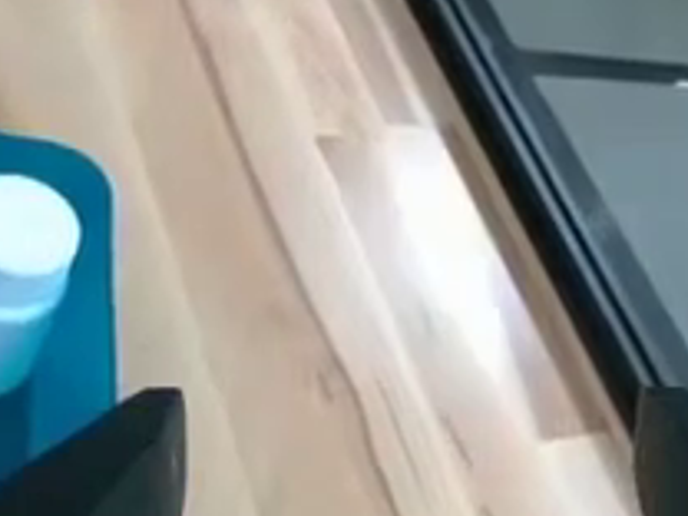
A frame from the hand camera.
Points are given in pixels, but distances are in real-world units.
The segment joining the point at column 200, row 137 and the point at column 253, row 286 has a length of 7.7 centimetres.
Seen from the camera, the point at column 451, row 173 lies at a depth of 52.4 centimetres.
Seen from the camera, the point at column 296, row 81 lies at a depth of 51.4 centimetres.
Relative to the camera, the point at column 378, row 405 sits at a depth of 42.1 centimetres.
